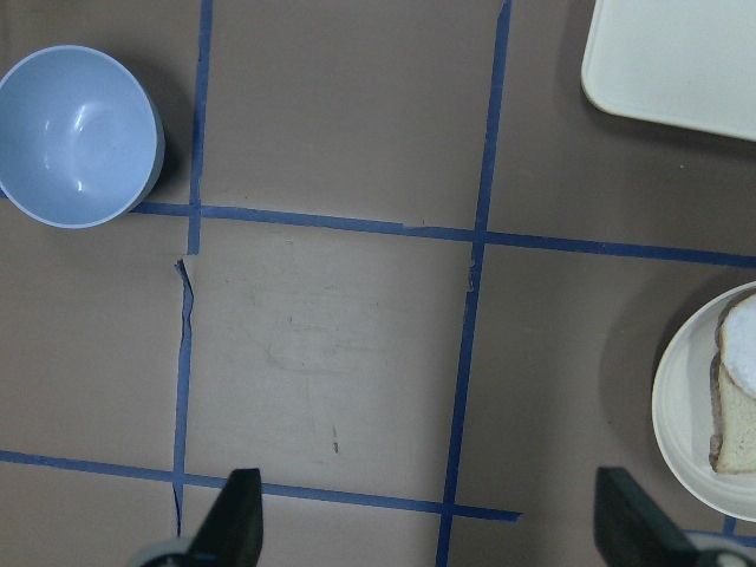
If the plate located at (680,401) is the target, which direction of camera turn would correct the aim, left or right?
Right
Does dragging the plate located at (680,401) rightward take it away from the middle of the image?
Yes
